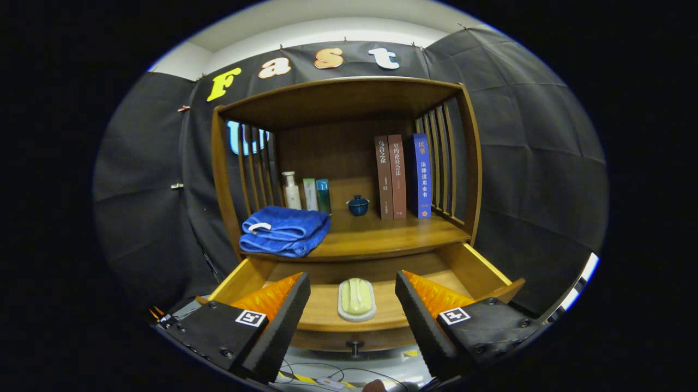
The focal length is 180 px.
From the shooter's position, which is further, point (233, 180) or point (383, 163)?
point (233, 180)

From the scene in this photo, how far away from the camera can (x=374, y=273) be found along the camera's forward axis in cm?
40.9

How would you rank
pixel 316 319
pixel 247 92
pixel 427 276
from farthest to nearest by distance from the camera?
pixel 247 92, pixel 427 276, pixel 316 319

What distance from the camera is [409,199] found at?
0.570 m

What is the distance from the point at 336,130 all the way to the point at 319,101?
0.249 m

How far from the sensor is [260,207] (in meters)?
0.473

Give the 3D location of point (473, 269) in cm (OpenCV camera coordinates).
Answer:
(24.3, 15.3, 27.6)

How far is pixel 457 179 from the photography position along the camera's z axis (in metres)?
0.868

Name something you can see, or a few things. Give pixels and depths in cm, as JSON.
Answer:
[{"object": "folded blue towel", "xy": [284, 230], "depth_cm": 35.4}, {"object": "small dark lidded cup", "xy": [357, 205], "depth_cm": 54.1}, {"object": "shallow grey-white soap dish", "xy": [357, 315], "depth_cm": 26.2}, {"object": "books", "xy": [402, 176], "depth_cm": 47.6}, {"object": "open drawer", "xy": [480, 269], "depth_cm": 25.4}]

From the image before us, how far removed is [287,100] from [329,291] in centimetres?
49.6

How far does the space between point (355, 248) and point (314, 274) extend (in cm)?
16.1

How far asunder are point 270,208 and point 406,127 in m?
0.560

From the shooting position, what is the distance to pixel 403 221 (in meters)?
0.476

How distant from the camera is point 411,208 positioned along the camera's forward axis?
21.54 inches

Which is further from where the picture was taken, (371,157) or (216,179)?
(371,157)

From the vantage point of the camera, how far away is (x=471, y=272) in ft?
0.913

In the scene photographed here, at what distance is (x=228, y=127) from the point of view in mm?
828

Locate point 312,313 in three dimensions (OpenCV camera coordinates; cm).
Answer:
(-8.1, 25.4, 28.5)
